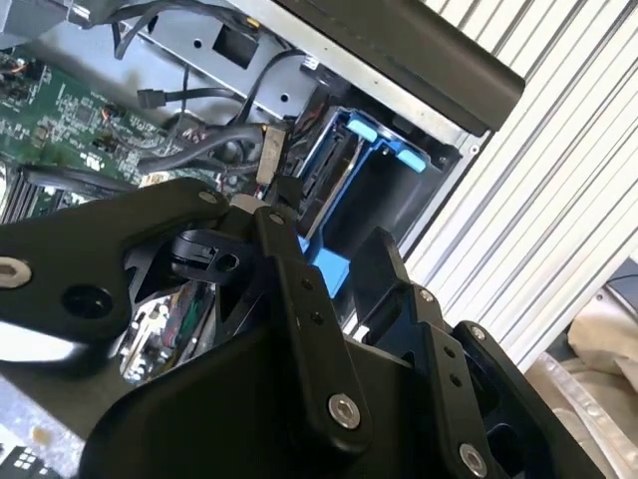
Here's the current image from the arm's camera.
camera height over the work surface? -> ~36.4 centimetres
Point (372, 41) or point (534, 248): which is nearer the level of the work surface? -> point (534, 248)
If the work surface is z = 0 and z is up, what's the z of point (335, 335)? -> ~29.7 centimetres
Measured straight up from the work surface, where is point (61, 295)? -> ~30.7 centimetres
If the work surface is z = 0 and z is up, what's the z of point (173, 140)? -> ~1.6 centimetres
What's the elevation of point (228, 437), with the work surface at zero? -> ~31.8 centimetres
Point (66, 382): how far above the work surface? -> ~31.3 centimetres
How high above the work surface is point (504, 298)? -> ~0.0 centimetres
